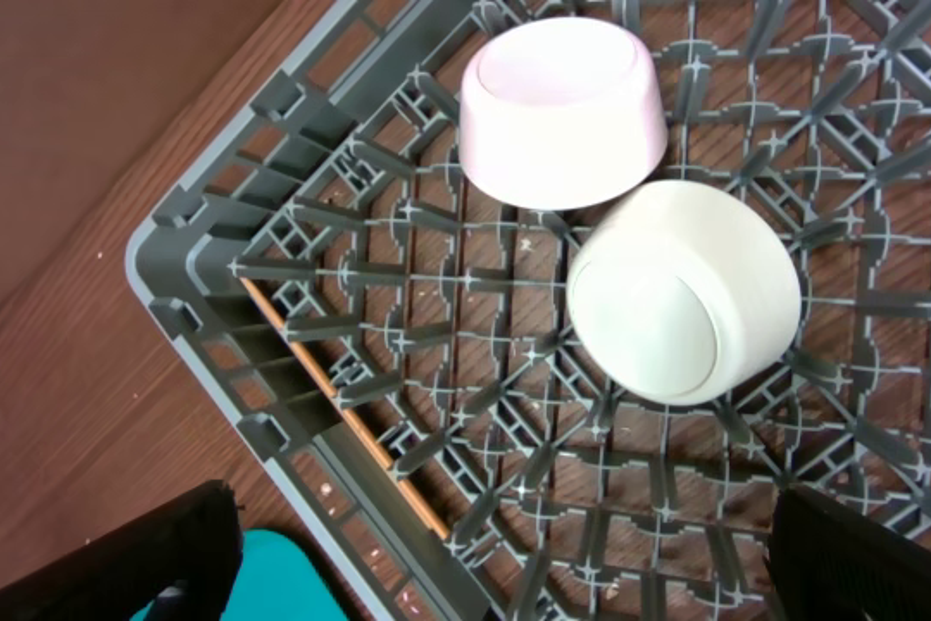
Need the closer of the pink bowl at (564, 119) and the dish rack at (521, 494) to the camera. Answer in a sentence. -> In the depth comparison of the pink bowl at (564, 119) and the dish rack at (521, 494), the closer one is the pink bowl.
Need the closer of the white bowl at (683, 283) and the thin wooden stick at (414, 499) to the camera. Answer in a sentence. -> In the depth comparison of the white bowl at (683, 283) and the thin wooden stick at (414, 499), the closer one is the white bowl.
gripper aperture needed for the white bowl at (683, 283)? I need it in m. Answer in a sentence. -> The estimated width of the white bowl at (683, 283) is 0.104 metres.
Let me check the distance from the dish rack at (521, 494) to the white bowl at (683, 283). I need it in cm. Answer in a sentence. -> Going straight from the dish rack at (521, 494) to the white bowl at (683, 283) covers 20.6 centimetres.
